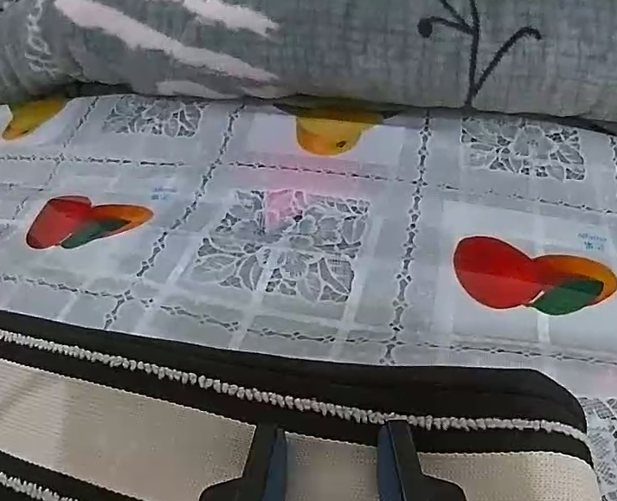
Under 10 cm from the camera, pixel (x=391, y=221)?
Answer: No
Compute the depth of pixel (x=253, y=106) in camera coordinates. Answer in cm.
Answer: About 34.6 cm.
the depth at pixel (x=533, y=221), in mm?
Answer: The depth is 269 mm.
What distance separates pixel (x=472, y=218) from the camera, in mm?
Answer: That's 273 mm.
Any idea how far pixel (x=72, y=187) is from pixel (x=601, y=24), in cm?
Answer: I'd say 33.4 cm.
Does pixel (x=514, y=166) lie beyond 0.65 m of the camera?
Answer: No
